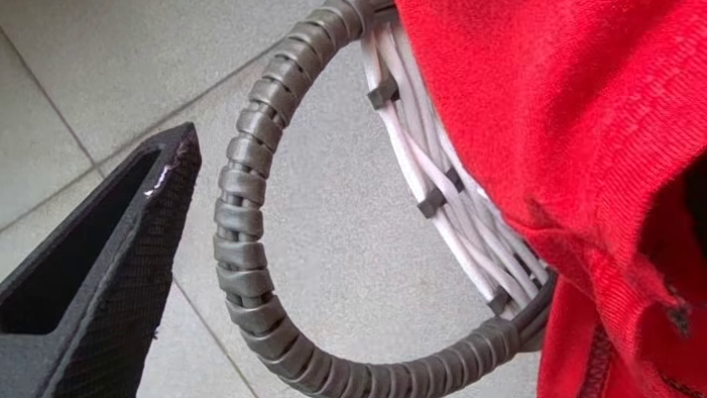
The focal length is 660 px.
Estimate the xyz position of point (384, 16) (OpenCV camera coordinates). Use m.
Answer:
(0.009, -0.053, 0.187)

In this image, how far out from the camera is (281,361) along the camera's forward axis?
163mm

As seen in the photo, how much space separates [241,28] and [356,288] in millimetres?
274

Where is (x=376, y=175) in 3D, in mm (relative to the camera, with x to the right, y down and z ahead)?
(21, -23, 604)

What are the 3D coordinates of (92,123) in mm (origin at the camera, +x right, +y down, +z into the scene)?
(-275, -80, 697)

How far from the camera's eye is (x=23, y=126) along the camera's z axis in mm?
730

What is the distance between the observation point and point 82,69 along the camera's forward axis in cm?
67.1

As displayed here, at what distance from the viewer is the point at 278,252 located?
0.680 m

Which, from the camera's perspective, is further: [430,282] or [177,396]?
[177,396]

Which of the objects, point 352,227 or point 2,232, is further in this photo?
point 2,232

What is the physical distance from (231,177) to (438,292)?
0.498 meters

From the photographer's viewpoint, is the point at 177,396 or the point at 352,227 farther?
the point at 177,396

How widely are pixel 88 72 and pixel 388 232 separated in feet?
1.131

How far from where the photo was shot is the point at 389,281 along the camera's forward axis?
2.123 ft

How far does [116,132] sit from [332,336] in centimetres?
31.0

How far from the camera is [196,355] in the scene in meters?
0.783

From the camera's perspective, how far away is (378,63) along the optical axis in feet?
0.633

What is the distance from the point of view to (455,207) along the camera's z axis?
0.684ft

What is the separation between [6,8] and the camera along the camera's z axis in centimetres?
67.1

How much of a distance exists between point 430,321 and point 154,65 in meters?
0.368

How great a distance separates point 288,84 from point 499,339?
10.3 cm
